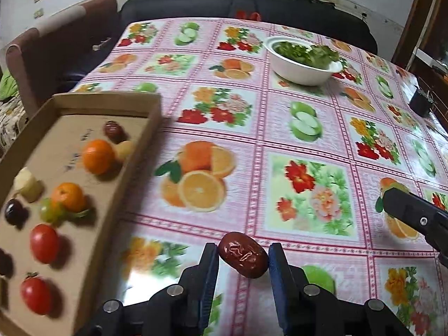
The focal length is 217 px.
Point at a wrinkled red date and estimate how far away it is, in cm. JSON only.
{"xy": [242, 260], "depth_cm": 11.4}
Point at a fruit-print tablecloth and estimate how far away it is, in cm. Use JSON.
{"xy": [310, 160], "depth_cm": 24.5}
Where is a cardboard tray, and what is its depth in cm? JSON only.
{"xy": [138, 160], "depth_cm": 20.1}
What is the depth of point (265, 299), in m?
0.16
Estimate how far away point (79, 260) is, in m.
0.14
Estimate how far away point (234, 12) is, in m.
0.99
